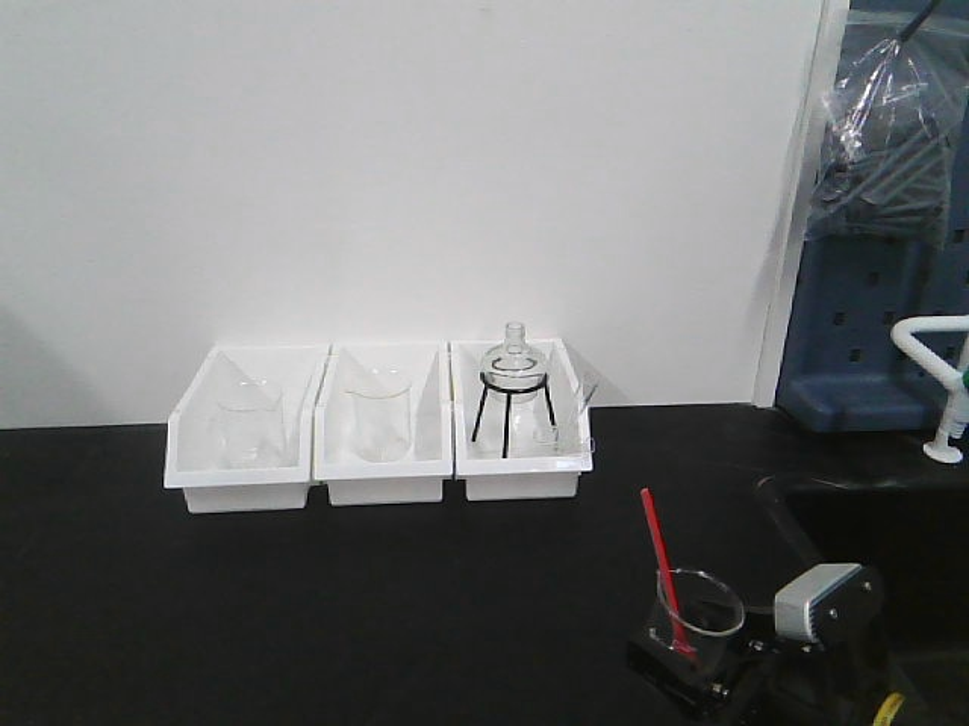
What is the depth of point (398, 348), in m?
1.011
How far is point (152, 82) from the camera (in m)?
0.862
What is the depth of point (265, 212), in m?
0.930
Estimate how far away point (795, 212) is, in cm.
97.2
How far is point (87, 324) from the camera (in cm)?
97.2
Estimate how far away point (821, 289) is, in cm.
100.2
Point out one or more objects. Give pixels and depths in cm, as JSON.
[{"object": "white lab faucet", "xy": [942, 449], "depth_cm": 94.8}, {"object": "blue pegboard drying rack", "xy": [845, 371], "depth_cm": 105.4}, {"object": "black wire flask stand", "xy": [506, 412], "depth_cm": 103.8}, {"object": "clear plastic bag", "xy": [886, 159], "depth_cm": 88.0}, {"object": "clear round-bottom flask", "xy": [512, 372], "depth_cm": 89.8}]
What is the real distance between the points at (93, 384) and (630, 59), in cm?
81.7
